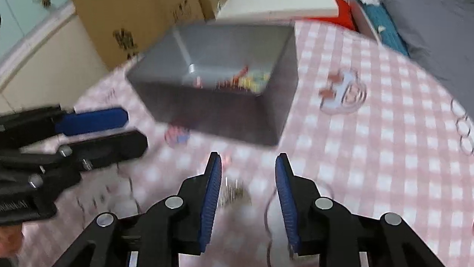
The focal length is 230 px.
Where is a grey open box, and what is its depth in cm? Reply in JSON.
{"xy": [225, 113], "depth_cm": 17.6}
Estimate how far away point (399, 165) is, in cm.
15.3
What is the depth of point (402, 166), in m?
0.151
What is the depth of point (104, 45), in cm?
88.5
